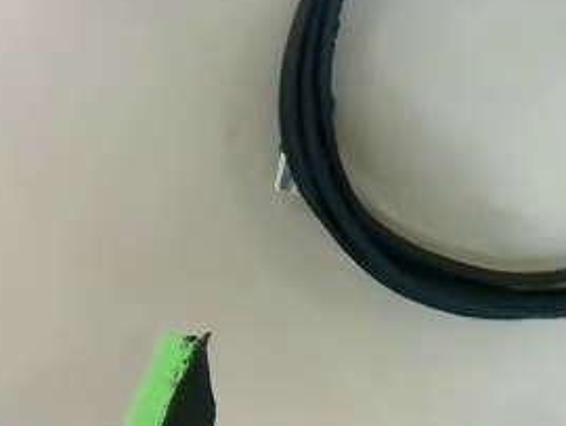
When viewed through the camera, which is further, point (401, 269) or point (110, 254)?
point (110, 254)

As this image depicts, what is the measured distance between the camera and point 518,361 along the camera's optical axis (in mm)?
251

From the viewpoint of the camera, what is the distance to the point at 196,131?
0.256m

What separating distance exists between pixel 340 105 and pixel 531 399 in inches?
4.81

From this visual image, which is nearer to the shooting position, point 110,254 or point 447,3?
point 447,3

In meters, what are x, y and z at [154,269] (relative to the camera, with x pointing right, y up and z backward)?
(-0.046, -0.020, -0.266)

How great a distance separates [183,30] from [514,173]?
121 millimetres

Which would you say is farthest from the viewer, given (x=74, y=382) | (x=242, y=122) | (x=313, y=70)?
(x=74, y=382)

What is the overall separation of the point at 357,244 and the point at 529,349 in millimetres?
73

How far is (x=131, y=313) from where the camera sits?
0.270m

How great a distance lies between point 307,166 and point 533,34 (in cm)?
8.6

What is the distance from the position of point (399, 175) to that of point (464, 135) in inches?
0.99

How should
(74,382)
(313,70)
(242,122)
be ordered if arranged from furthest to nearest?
(74,382) > (242,122) > (313,70)

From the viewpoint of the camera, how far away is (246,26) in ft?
0.813

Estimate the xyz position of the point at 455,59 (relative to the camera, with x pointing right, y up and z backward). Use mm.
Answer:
(56, 50, -238)

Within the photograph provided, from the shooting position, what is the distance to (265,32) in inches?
9.73

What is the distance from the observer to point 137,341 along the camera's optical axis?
0.891ft

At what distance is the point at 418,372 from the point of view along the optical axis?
0.257 m

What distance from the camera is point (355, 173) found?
0.817 ft

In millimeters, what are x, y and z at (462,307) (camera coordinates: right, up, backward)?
(57, -31, -239)

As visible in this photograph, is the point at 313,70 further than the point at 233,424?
No

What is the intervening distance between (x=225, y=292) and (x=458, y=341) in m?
0.082

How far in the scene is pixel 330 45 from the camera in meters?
0.230
